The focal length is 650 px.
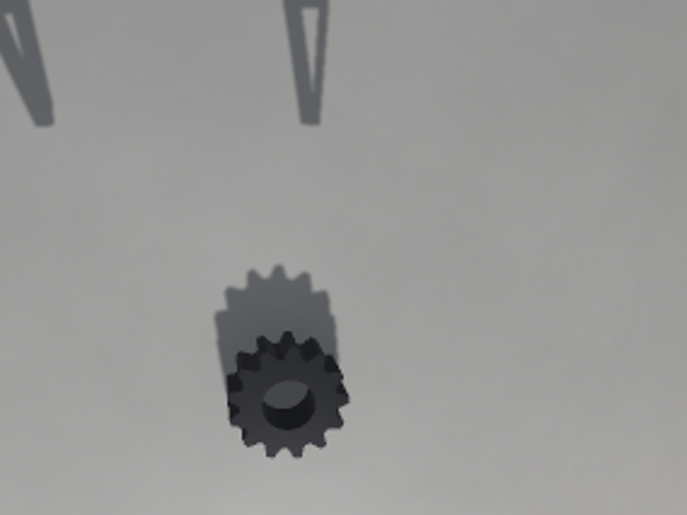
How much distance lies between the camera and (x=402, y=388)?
20.6cm

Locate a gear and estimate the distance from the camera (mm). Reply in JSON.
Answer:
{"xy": [296, 417], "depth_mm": 192}

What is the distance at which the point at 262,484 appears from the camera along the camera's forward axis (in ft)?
0.67

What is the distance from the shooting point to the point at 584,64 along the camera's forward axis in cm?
19.6

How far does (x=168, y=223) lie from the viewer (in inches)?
7.08

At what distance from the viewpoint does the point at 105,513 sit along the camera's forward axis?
0.637 ft

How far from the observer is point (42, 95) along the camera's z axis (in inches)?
6.48

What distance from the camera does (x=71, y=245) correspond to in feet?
0.57

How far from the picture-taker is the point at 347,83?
0.18 metres
